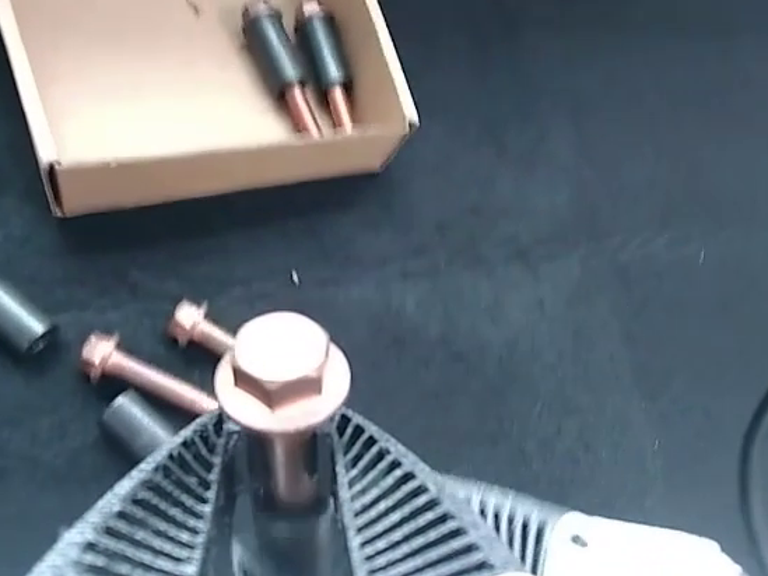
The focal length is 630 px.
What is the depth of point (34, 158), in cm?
24.6
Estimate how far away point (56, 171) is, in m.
0.21
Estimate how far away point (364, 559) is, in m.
0.09
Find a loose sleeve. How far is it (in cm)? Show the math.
Position in the image: (134, 420)
Edges: (120, 443), (151, 409)
Span in the image = √((151 − 120)² + (443 − 409)²) = 46 px
True span ≈ 1.6 cm
Distance = focal length × true span ÷ span in the image = 630 × 1.6 ÷ 46 = 21.9 cm
